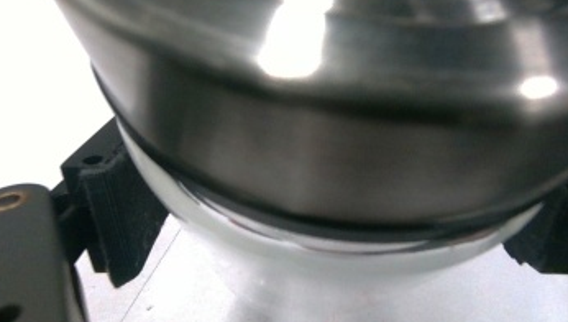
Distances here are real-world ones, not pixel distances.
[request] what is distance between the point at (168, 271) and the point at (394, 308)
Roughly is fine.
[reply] ~11 centimeters
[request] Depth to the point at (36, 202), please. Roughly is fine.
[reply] ~7 centimeters
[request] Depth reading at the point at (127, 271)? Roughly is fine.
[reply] ~9 centimeters
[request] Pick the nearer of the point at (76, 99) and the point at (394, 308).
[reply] the point at (394, 308)
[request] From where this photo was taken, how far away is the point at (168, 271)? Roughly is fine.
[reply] ~18 centimeters
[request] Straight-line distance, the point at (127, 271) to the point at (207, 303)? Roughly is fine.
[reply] ~10 centimeters
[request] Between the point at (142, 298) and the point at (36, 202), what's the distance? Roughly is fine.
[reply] ~12 centimeters
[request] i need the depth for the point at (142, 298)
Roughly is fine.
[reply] ~17 centimeters
